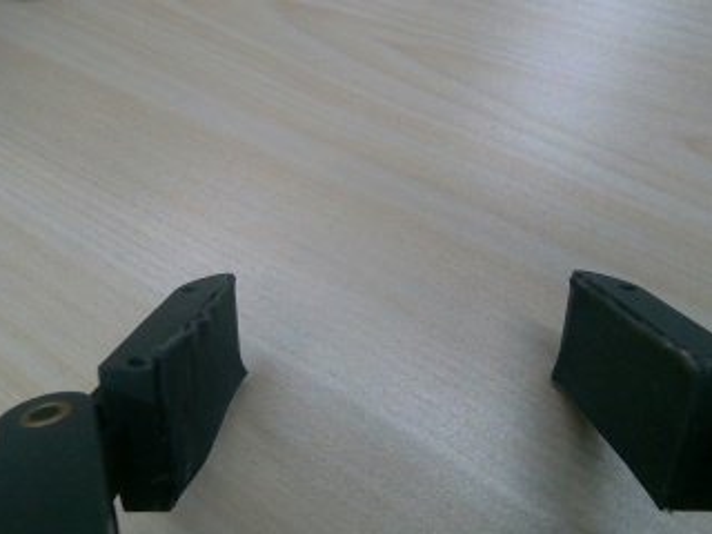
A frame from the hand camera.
depth of the spot at (557, 472) Answer: 9.9 centimetres.
Camera-to-spot at (639, 383) range? Answer: 7.0 centimetres.
Between the spot at (459, 321) and the spot at (708, 110), what's closest to the camera? Answer: The spot at (459, 321).
Where along the depth axis is the spot at (87, 85), counting from the camera? Answer: 16.5 centimetres.
depth from camera for the spot at (661, 119) Answer: 14.6 centimetres.
Any idea how far the spot at (639, 383) is from the spot at (114, 214)? Answer: 13.2 centimetres.
How far off is the spot at (114, 214) from whoever took this picture? Answer: 13.6 centimetres.
Between the spot at (557, 472) and the spot at (708, 110), what's the distance? Answer: 12.3 centimetres.
